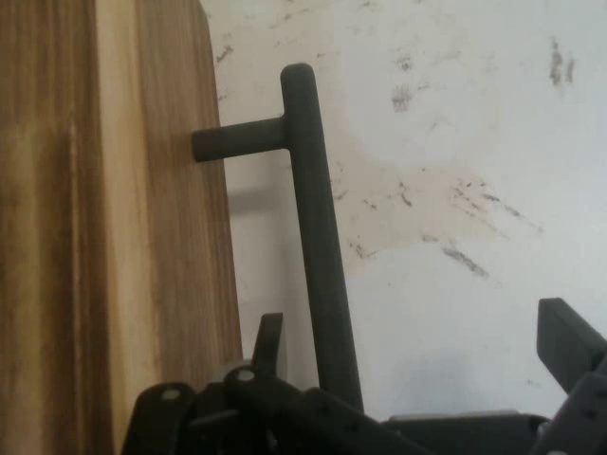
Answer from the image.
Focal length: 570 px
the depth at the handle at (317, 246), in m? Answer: 0.222 meters or so.
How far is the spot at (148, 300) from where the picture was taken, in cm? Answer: Its depth is about 16.6 centimeters.
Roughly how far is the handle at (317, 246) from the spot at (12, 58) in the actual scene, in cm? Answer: It's about 12.1 centimeters.
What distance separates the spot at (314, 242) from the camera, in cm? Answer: 22.3 centimeters from the camera.
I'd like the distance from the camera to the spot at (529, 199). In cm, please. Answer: Around 28.3 centimeters.
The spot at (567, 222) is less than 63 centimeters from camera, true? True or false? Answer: true
